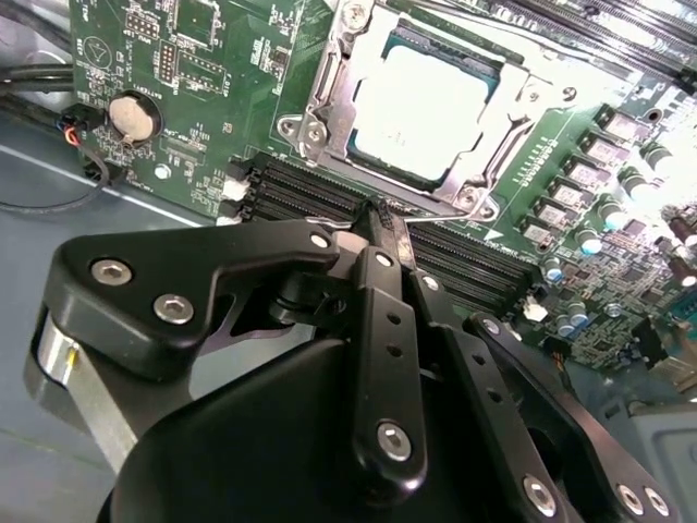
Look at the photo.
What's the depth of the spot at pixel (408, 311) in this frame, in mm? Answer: 102 mm
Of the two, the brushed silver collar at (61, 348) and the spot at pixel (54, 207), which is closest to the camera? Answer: the brushed silver collar at (61, 348)
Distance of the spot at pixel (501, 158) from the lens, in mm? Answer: 172 mm
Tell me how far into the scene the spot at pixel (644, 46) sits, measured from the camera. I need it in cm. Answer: 14.3 cm
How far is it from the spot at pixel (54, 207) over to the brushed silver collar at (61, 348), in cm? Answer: 14.4 cm
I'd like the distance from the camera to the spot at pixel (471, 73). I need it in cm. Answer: 15.5 cm
